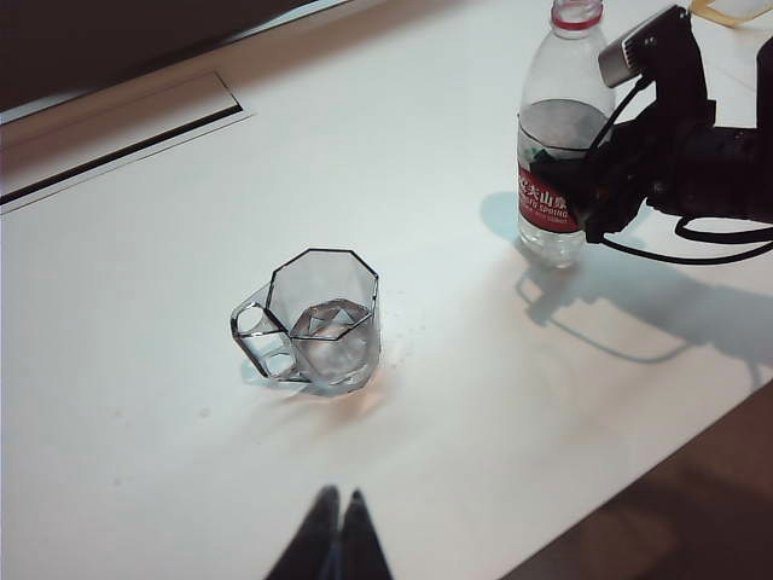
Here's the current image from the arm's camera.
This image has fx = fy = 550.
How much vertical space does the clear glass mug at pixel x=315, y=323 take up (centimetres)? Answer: It stands 10.3 cm high.
